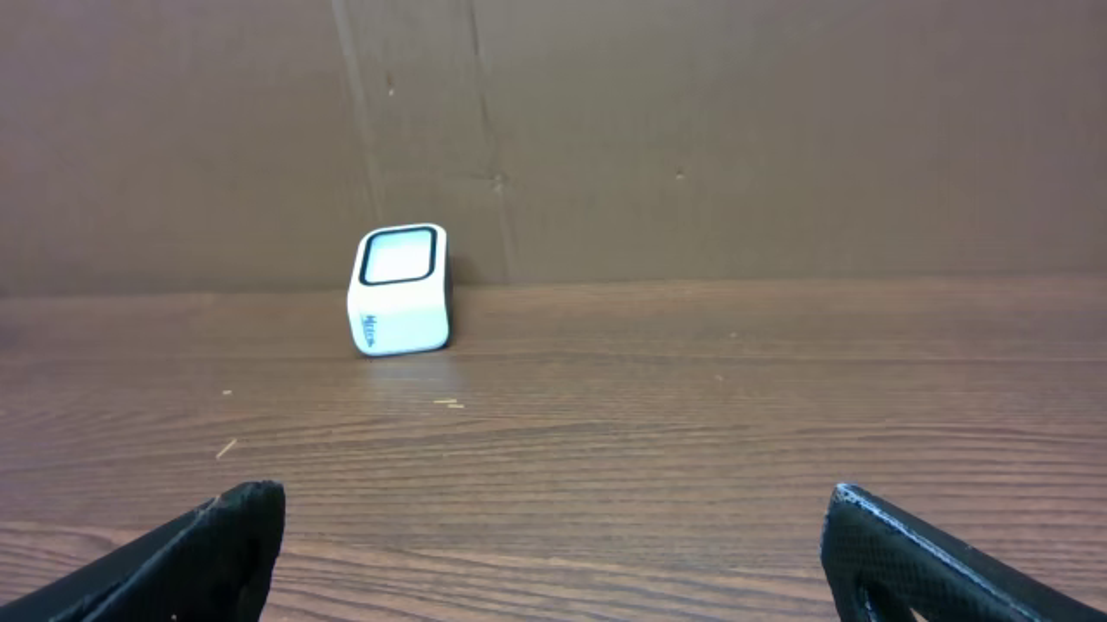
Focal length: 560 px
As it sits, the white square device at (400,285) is 8.8cm tall.
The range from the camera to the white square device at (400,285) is 51.9cm.
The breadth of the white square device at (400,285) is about 9.6cm.
